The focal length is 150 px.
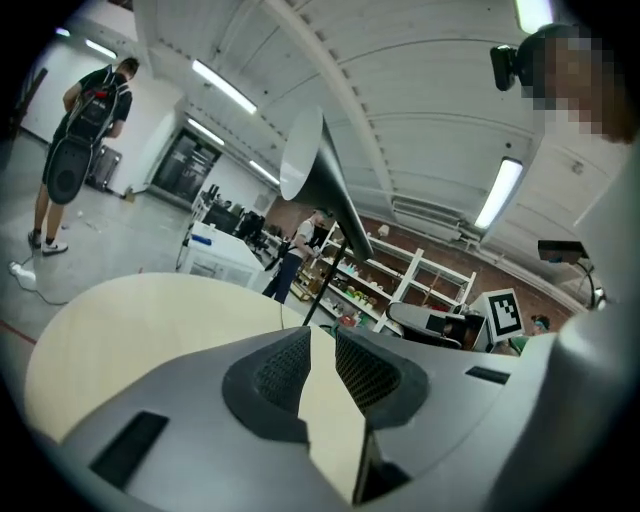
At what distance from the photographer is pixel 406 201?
2.540m

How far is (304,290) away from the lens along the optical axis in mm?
3133

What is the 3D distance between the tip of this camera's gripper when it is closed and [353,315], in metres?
3.020

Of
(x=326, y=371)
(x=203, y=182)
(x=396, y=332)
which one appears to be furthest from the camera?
(x=203, y=182)

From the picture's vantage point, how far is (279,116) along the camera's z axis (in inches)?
82.89

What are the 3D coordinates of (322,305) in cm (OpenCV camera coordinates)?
(3.7, 109.1, 312.9)

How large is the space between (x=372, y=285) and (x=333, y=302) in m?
1.025

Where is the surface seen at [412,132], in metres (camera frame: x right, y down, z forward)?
(1.090, -1.455, 1.340)

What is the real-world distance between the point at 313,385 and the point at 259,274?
314.2 cm

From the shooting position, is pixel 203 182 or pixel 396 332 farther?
pixel 203 182

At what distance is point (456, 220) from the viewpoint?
1984mm

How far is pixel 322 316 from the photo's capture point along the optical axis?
2812 millimetres

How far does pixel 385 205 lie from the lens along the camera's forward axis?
11.108ft

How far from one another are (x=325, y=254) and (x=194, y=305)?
333.7 cm

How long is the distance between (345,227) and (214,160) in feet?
20.379

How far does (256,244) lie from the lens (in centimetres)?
413.9

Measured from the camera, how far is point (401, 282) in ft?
7.756

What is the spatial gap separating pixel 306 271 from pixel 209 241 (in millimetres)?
2732

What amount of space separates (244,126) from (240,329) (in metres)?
4.271

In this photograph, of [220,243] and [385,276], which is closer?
[220,243]

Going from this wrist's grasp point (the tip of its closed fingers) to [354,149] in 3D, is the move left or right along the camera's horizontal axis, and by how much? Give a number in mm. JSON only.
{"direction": "right", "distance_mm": 555}

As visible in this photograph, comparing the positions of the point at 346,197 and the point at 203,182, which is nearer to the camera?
the point at 346,197

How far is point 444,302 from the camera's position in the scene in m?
2.084

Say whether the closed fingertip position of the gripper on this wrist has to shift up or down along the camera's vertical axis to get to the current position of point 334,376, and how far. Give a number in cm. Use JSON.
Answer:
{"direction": "down", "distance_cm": 37.8}

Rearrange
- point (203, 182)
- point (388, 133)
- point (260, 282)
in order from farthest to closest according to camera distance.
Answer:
point (203, 182)
point (260, 282)
point (388, 133)

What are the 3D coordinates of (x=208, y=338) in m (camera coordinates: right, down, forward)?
(-0.316, 0.237, 0.335)

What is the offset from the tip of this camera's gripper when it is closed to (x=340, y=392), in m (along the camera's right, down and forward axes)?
(0.055, 0.386, 0.270)
